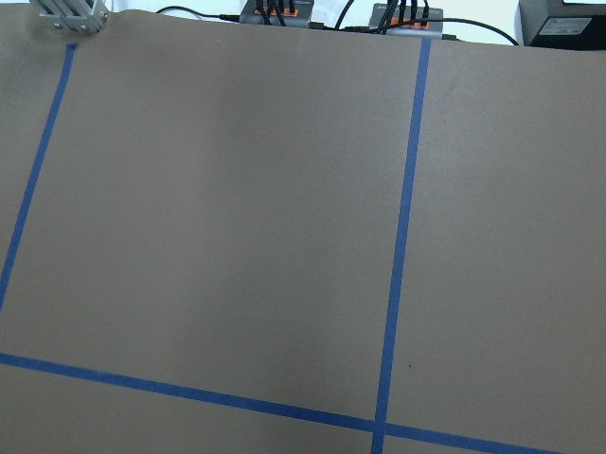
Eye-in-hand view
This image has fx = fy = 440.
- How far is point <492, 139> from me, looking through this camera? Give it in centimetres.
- 44.4 centimetres, roughly.
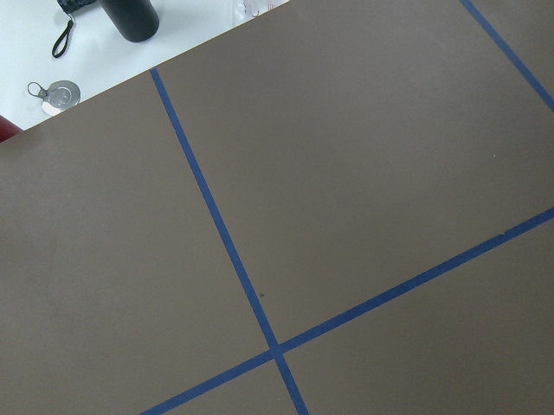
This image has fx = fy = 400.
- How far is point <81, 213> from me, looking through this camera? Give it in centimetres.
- 50.1 centimetres, roughly.
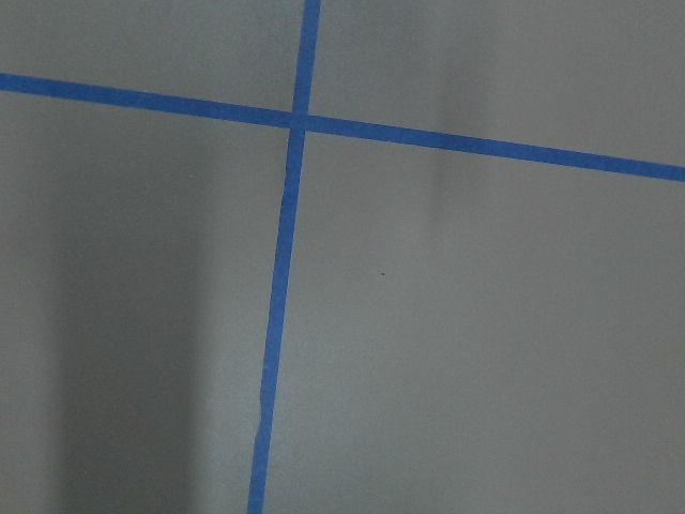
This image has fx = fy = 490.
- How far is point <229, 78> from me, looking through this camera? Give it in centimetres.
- 30.4 centimetres, roughly.
